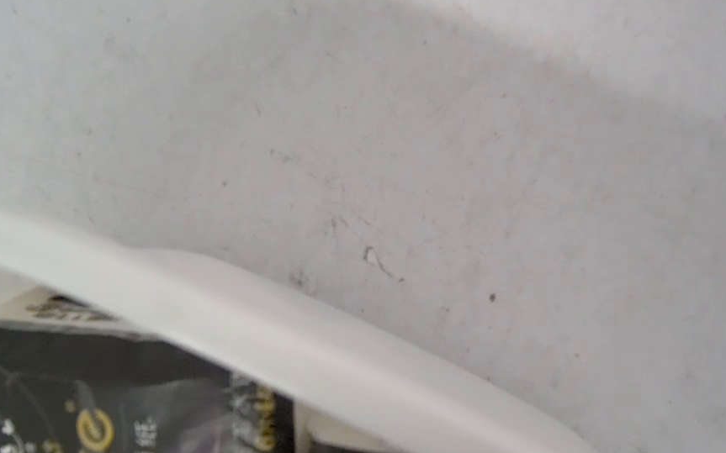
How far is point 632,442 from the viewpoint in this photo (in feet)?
0.367

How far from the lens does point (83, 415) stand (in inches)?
3.92

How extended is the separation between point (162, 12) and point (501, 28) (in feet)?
0.230

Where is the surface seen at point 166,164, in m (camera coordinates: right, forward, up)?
(-0.041, 0.127, 0.012)

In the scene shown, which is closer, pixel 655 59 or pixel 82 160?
pixel 655 59

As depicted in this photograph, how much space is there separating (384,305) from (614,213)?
0.051m

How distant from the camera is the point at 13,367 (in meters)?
0.102

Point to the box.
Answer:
(418, 392)

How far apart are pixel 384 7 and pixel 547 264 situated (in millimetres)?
59

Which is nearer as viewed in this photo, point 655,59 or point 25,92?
point 655,59

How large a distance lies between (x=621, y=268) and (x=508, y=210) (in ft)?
0.084

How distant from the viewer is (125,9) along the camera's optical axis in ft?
0.418

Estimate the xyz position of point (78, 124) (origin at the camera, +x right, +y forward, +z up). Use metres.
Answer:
(-0.060, 0.130, 0.020)

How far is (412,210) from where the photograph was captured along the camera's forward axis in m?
0.118

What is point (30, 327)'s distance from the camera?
10.1 centimetres

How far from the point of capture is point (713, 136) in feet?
0.351

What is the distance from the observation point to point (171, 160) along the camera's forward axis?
0.127 metres
